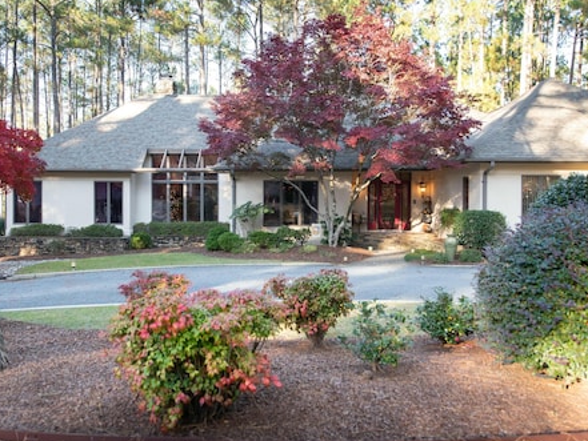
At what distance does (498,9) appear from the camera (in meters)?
27.1

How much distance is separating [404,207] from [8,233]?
14.5m

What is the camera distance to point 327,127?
45.8 feet

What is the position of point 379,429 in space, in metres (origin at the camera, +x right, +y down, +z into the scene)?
(0.52, 1.29, 3.15)

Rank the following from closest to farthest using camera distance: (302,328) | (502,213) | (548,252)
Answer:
1. (548,252)
2. (302,328)
3. (502,213)

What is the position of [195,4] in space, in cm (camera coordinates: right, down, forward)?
(-587, -1284, 2880)

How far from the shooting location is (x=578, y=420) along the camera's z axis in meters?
3.39

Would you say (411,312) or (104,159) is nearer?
(411,312)

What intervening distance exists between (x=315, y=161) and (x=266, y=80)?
2.74 metres

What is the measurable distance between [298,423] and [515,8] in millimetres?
33057

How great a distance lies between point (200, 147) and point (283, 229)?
215 inches

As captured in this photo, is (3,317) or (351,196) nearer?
(3,317)

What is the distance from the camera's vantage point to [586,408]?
11.7 feet

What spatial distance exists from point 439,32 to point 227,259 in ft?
61.9

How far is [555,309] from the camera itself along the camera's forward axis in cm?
395

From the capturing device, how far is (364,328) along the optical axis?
168 inches

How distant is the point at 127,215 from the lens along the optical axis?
1775 centimetres

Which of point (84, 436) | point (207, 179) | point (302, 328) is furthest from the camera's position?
point (207, 179)

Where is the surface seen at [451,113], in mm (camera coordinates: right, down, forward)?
(4468, -3048, 14182)

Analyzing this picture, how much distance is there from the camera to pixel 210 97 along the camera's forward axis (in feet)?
73.5

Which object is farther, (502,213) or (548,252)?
(502,213)

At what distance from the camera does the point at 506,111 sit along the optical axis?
18965mm

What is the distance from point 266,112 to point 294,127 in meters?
0.89
